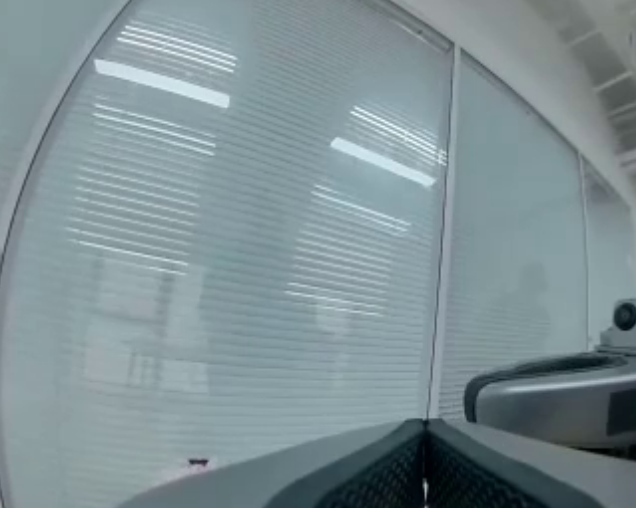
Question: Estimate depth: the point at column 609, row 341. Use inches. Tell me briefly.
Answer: 4.8 inches from the camera.

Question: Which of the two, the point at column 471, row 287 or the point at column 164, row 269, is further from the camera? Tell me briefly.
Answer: It would be the point at column 471, row 287.

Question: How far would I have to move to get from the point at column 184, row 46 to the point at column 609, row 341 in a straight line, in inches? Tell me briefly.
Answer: I'd say 40.0 inches.

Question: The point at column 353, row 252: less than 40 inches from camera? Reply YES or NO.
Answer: YES

